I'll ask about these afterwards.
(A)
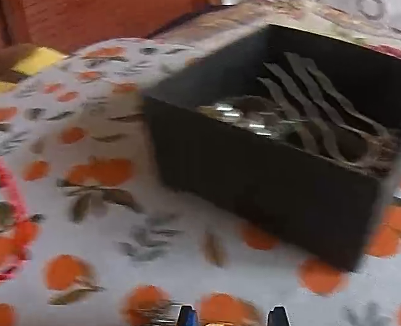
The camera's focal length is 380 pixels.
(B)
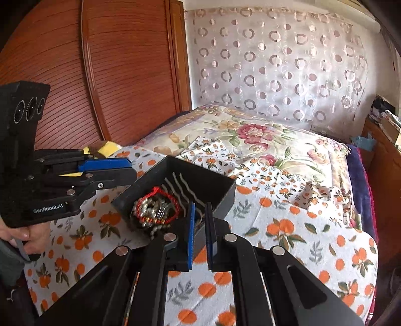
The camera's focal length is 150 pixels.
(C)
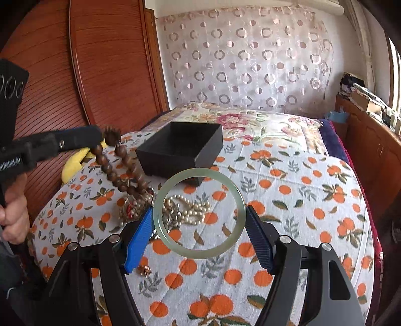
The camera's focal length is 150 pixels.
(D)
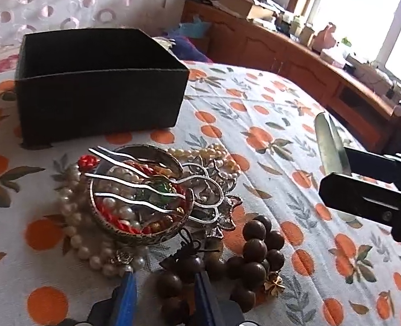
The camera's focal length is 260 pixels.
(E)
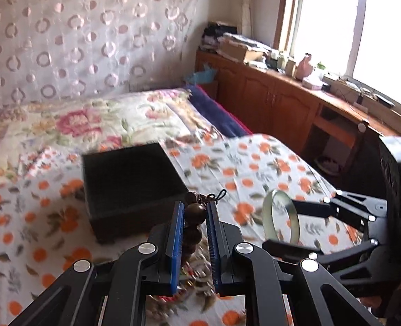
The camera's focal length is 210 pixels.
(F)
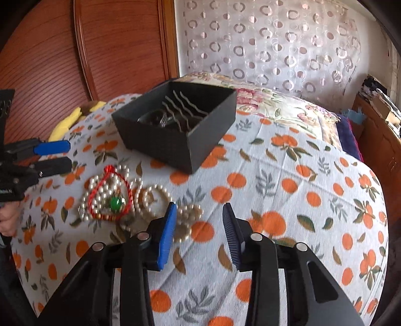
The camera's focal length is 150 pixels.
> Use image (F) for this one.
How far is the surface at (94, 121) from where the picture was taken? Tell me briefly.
Approximately 0.288 meters.
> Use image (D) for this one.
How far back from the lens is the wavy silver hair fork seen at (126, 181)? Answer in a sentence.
It's about 0.145 meters away.
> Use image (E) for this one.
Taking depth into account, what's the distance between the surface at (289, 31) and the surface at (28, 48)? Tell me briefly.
approx 2.445 meters
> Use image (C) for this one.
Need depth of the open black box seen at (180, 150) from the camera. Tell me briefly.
0.350 meters.
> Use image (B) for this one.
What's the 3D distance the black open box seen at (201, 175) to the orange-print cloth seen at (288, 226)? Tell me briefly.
Roughly 0.156 meters.
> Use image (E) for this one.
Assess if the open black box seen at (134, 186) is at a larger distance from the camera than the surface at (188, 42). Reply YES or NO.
NO.
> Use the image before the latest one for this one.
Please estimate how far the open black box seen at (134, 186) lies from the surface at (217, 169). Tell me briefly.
Close to 0.156 meters.
